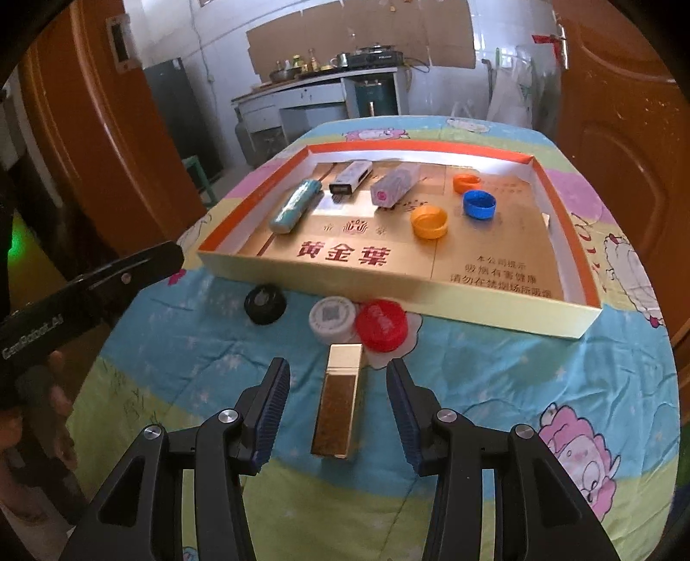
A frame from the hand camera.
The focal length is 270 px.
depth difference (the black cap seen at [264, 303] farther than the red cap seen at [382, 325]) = 0.032 m
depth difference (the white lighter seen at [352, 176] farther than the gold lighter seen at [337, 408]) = 0.148 m
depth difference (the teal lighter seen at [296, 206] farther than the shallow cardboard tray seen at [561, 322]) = 0.133 m
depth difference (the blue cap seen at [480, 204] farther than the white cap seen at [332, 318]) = 0.048 m
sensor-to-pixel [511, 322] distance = 0.132 m
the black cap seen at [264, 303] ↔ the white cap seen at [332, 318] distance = 0.053 m
